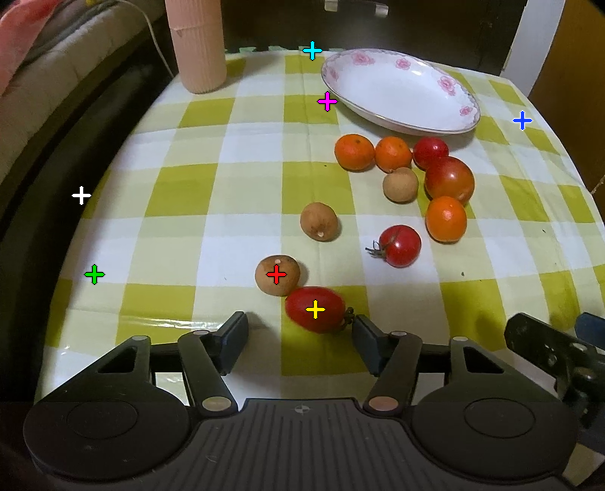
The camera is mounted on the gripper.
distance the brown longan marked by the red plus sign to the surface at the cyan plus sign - 14 in
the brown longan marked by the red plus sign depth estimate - 6 in
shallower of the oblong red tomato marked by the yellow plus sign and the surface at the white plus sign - the oblong red tomato marked by the yellow plus sign
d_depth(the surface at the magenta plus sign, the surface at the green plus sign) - 4 in
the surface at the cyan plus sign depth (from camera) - 13 in
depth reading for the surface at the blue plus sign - 11 in
